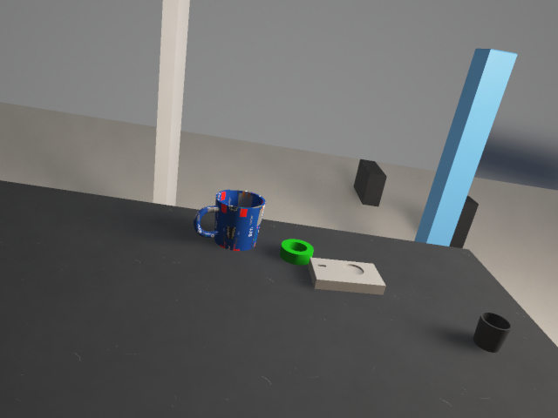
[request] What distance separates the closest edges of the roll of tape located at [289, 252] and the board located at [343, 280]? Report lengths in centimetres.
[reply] 0.5
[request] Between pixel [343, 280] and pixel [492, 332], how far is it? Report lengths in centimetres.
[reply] 19.9
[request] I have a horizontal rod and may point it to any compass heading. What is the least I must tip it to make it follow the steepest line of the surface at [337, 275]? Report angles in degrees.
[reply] 0
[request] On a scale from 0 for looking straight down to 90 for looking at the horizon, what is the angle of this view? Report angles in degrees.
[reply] 68
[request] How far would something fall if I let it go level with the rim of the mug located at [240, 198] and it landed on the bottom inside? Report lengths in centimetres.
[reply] 7.4
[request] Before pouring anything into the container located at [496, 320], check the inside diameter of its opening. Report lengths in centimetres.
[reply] 3.4
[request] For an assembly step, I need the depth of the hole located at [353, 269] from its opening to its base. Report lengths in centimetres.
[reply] 0.4
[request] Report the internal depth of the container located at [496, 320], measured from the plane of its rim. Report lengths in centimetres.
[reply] 3.2
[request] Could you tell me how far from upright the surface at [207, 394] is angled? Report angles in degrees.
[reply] 90
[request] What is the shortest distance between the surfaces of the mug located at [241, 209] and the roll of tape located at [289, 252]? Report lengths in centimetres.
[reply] 4.3
